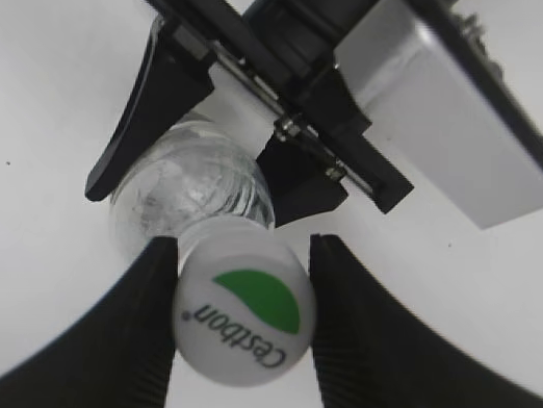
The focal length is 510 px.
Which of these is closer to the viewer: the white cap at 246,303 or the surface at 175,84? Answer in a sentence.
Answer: The white cap at 246,303 is the nearer one.
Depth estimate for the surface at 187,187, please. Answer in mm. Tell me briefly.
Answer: Roughly 176 millimeters from the viewpoint.
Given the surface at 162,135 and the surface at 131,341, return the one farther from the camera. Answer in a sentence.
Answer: The surface at 162,135 is deeper.
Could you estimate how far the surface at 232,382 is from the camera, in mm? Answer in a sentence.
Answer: The surface at 232,382 sits about 111 millimeters away.
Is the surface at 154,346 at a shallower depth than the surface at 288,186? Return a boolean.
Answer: true
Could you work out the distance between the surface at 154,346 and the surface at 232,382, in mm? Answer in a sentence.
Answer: They're about 24 millimeters apart.
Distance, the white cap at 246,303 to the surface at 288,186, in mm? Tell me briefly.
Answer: Straight line: 111 millimeters.
